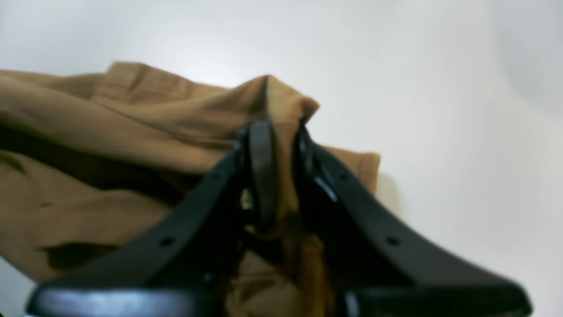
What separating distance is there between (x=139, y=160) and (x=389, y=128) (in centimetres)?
16.4

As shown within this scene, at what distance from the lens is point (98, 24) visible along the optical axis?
249 mm

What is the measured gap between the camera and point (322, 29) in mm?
211

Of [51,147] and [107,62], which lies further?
[107,62]

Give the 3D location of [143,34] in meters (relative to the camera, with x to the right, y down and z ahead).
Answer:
(-0.137, -0.123, 0.236)

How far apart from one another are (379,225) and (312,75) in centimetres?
15.6

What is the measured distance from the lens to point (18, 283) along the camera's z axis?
0.156m

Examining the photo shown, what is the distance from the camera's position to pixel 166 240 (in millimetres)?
59

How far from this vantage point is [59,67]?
0.232 meters

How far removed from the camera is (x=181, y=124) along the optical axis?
5.77 inches

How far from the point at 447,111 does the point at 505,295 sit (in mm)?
160

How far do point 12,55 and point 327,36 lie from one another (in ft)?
1.067

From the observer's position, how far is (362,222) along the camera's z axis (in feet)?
0.208

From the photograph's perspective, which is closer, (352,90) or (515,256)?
(515,256)

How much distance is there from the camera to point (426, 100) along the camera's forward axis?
17.3 cm

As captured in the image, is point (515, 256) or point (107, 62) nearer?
point (515, 256)

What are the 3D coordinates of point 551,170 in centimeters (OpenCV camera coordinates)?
(16.6, 0.7, 14.5)

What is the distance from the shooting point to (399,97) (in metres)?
0.177

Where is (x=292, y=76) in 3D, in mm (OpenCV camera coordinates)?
(9, -66, 195)

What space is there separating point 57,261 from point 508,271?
10.02 inches

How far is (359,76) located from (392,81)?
0.97 inches
